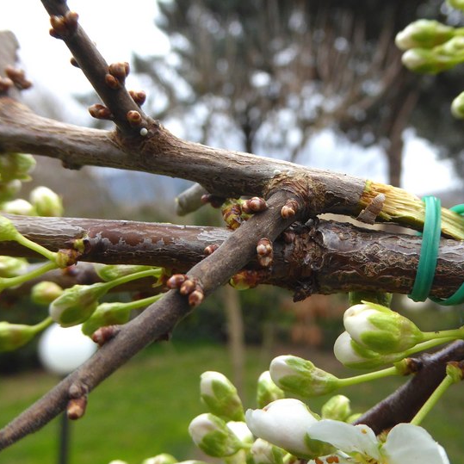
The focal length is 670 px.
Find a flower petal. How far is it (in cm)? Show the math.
Pixel: (346, 437)
Edges: (310, 426), (378, 447)
Span in pixels = sqrt((378 - 310)^2 + (447 - 426)^2) = 71 px
Real span: about 1.3 cm
Distance from the camera = focal length * real span / span in pixels = 670 * 1.3 / 71 = 12.3 cm
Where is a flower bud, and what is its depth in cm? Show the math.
Pixel: (287, 427)
Edges: (248, 409), (330, 451)
Span in pixels = sqrt((330 - 248)^2 + (451 - 409)^2) = 92 px
Real span: about 1.8 cm
Distance from the camera = focal length * real span / span in pixels = 670 * 1.8 / 92 = 13.1 cm
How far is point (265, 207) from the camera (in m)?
0.117
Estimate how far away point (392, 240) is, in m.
0.132
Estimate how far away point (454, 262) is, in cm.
13.2
